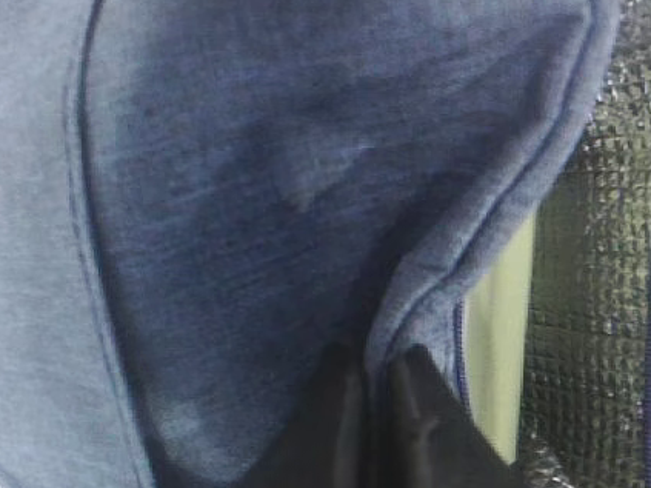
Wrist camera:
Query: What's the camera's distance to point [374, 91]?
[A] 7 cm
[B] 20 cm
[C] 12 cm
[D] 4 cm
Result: C
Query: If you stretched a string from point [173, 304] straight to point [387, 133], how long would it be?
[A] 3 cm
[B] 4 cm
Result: B
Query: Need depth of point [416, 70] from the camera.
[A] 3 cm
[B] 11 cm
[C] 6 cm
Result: B
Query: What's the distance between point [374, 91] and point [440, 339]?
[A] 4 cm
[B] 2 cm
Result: A
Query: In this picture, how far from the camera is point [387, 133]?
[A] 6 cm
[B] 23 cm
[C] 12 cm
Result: C
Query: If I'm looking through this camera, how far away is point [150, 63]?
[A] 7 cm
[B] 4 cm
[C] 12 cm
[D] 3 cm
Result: C
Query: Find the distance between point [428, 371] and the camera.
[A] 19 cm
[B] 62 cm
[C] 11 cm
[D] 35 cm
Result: C
